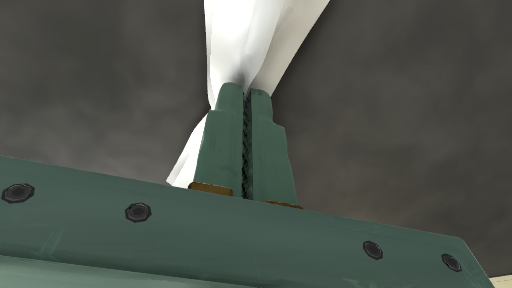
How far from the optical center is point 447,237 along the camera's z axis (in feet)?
0.26

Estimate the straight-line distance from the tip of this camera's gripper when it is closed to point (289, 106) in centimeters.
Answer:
3.5

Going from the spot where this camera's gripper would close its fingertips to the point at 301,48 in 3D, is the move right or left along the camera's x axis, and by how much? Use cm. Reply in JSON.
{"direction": "right", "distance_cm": 3.1}

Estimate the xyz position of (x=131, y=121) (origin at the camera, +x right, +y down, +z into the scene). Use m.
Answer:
(-0.070, -0.013, 0.169)

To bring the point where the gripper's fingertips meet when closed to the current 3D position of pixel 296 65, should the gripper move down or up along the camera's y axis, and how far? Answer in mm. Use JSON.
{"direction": "up", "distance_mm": 23}

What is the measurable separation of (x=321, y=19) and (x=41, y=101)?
15.4 centimetres

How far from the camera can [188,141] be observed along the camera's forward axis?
0.17 metres

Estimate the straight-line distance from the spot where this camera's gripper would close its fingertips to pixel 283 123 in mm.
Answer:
37

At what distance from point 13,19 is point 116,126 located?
2.65 inches

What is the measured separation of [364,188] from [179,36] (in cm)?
14.8

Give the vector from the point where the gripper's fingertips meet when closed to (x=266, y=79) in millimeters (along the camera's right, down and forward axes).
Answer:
(12, -12, 2)

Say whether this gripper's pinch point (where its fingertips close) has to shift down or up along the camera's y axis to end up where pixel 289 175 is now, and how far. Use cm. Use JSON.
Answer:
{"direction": "down", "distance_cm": 3.1}

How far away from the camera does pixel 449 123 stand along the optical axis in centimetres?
18.9

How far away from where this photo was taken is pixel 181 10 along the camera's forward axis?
0.490 feet

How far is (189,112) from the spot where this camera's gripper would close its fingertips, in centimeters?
3.6

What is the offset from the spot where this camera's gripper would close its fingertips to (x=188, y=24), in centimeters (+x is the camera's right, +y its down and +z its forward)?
(-2.7, -4.0, 0.1)

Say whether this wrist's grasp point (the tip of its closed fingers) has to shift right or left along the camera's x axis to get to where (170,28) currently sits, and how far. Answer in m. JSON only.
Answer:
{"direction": "left", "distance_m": 0.036}

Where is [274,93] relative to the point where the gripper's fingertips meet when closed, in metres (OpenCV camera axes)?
(0.017, -0.008, 0.019)

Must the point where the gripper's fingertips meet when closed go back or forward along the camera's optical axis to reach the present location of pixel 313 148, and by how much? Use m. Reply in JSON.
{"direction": "forward", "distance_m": 0.035}

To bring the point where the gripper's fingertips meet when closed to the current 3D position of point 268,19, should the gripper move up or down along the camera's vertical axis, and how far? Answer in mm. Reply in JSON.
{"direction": "up", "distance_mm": 32}
